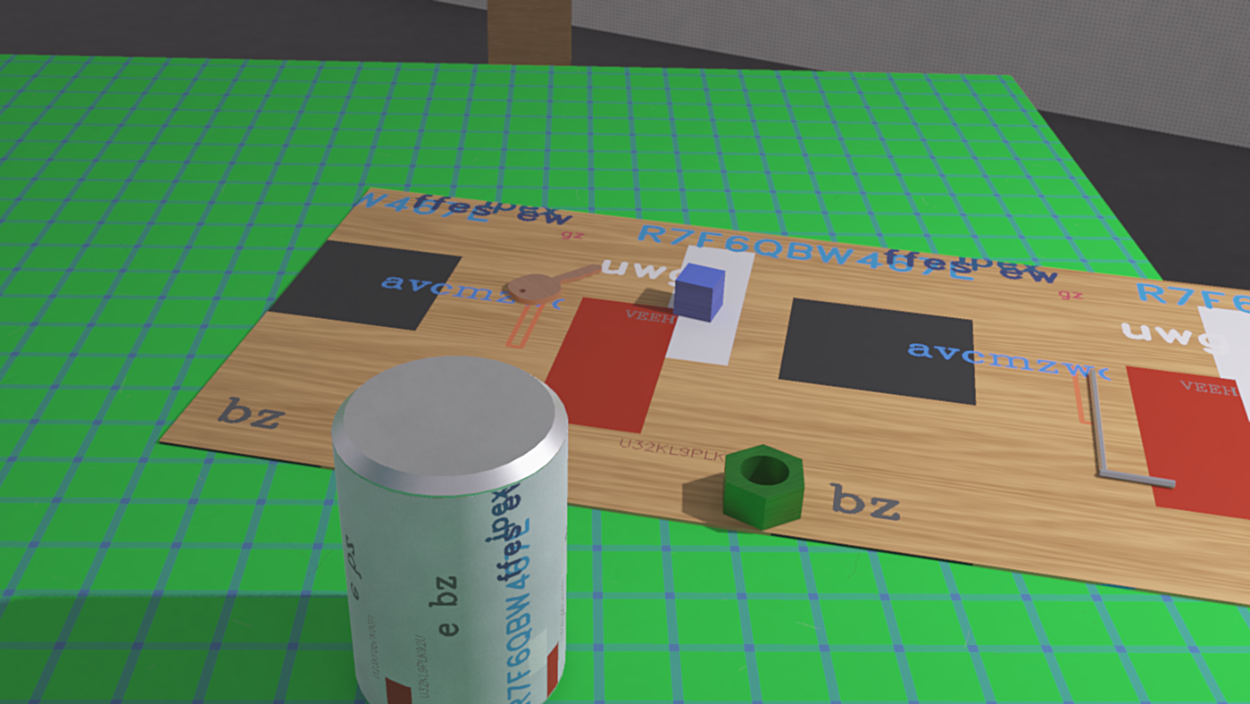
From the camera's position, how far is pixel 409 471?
0.40 metres

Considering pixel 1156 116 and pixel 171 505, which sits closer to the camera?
pixel 171 505

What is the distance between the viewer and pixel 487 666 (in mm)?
437

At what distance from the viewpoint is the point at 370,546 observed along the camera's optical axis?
41.7 centimetres

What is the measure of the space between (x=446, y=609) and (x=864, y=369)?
0.983 ft

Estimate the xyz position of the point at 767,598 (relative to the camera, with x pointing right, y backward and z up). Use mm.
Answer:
(55, -520, -94)

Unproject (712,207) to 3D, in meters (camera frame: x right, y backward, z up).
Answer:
(0.052, -0.804, 0.085)

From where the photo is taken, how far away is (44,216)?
76.7 centimetres

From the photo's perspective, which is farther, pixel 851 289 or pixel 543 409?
pixel 851 289

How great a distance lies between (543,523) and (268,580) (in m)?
0.15

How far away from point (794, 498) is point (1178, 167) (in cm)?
280.2

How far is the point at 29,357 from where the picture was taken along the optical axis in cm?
64.4

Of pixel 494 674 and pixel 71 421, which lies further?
pixel 71 421

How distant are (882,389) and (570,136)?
33.1 centimetres

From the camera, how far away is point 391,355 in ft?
2.14

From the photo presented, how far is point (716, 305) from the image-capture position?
2.271ft

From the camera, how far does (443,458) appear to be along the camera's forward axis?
405 mm
